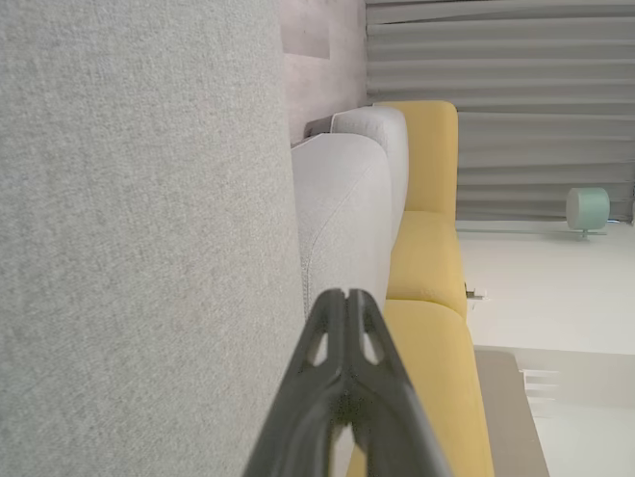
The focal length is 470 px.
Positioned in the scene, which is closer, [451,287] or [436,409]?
[436,409]

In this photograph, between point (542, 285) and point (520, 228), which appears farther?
point (520, 228)

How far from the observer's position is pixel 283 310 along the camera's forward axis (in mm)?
358

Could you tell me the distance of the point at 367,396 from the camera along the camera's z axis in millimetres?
75

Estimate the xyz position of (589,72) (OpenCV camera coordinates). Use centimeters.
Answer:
(191.4, -117.0, 326.5)

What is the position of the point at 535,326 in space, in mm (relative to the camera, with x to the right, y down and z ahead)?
(1026, 412, 2140)

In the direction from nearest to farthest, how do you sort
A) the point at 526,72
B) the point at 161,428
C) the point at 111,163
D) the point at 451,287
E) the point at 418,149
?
1. the point at 111,163
2. the point at 161,428
3. the point at 451,287
4. the point at 418,149
5. the point at 526,72

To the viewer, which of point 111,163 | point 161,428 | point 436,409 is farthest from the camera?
point 436,409

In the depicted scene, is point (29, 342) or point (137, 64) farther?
point (137, 64)

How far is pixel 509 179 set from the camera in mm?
3631

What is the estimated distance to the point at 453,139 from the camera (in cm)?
298.7

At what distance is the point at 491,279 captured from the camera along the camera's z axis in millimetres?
2671

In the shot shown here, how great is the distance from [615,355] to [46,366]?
223.5cm

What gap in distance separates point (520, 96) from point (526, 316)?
6.271 ft

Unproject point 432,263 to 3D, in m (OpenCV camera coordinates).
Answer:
(0.517, 0.113, 2.093)

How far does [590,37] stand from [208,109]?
377.1cm

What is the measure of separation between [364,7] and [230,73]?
11.138ft

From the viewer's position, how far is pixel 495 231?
3503 mm

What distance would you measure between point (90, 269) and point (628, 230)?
4.05 metres

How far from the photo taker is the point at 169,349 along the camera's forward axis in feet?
0.66

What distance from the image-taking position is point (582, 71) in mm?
3274

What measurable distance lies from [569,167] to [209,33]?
12.550 feet

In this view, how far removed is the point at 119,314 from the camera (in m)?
0.17
